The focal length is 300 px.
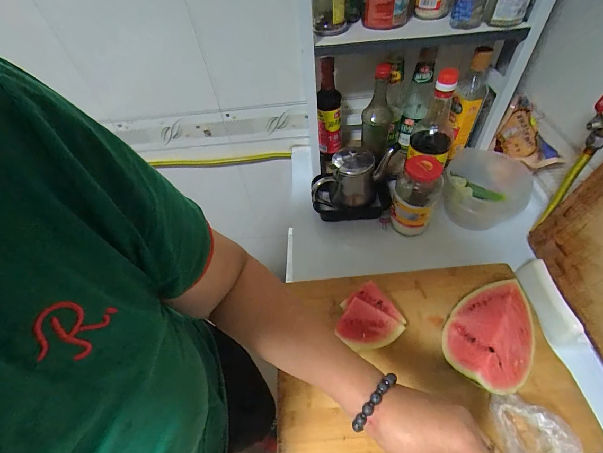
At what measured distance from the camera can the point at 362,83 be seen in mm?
667

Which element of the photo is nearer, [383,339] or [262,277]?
[262,277]

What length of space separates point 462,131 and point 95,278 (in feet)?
2.324

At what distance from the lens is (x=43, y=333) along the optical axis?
0.155m

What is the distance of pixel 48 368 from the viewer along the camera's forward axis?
0.515 ft

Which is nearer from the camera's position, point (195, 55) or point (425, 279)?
point (425, 279)

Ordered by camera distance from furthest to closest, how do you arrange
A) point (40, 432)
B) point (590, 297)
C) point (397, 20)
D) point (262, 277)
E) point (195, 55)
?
point (195, 55), point (397, 20), point (590, 297), point (262, 277), point (40, 432)

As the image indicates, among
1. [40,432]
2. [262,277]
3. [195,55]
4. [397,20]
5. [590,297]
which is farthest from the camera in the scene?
[195,55]

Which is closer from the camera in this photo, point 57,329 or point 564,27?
point 57,329

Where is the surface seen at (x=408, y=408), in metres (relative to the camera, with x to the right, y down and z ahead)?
(0.095, 0.162, 0.269)

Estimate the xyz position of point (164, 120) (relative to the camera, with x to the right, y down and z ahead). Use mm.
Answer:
(-371, -286, 814)

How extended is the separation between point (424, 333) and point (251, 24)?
2.090 feet

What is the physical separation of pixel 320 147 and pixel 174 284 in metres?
0.592

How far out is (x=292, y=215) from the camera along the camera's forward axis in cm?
107.8

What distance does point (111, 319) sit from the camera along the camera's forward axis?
17.8 cm

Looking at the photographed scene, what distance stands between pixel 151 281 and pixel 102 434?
91 mm

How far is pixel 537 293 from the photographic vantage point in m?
0.514

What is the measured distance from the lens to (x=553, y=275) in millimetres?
522

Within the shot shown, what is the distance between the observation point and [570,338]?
1.530 ft

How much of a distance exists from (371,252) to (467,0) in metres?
0.769

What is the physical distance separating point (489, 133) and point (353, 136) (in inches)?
12.25

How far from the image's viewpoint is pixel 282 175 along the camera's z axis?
964 mm

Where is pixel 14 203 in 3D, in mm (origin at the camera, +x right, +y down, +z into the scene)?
(-140, -11, 147)
